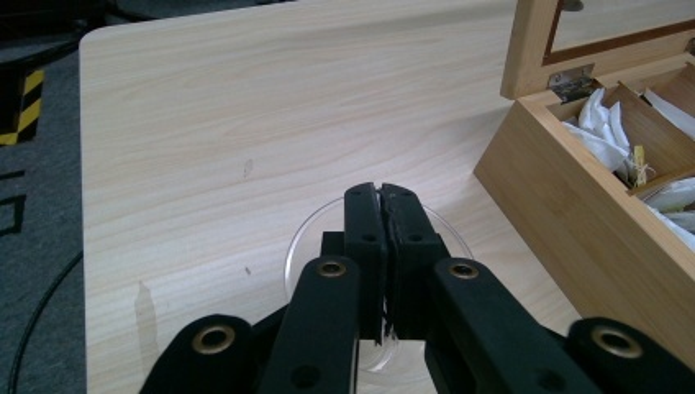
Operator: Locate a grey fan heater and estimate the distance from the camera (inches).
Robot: No grey fan heater visible
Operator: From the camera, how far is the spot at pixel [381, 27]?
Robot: 15.4in
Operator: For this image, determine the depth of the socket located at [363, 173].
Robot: Not in frame
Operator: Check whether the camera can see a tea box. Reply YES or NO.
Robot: YES
